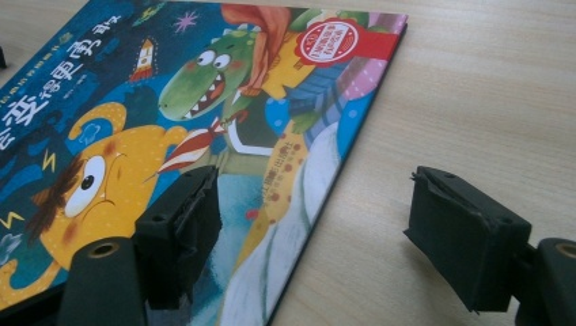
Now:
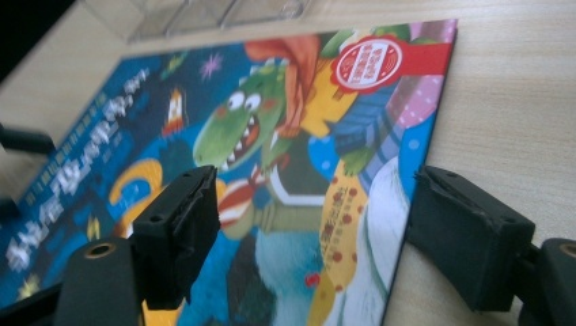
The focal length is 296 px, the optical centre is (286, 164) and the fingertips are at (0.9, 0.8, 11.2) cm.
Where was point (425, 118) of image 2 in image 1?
[366, 94]
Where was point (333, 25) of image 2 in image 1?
[306, 3]
